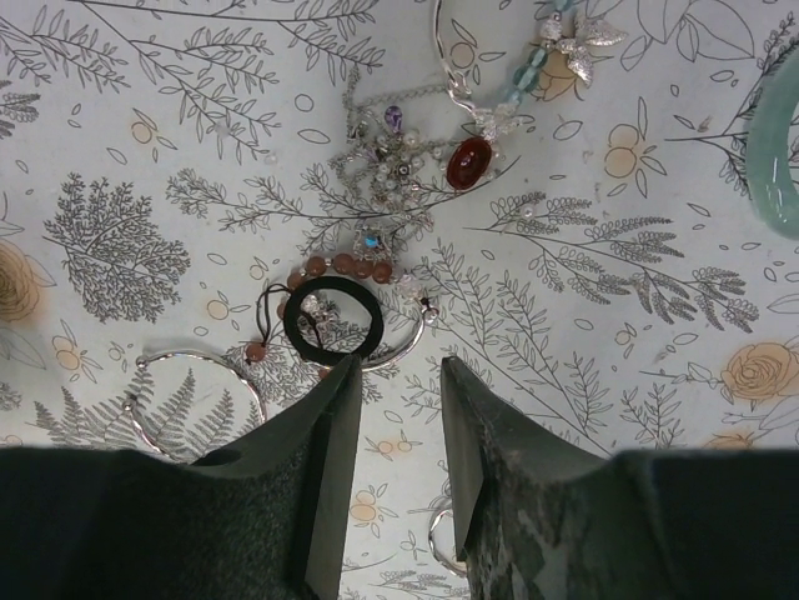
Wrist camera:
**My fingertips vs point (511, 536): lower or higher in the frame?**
Higher.

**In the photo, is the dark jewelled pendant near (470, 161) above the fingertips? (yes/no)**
Yes.

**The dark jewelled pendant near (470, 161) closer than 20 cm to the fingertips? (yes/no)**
Yes.

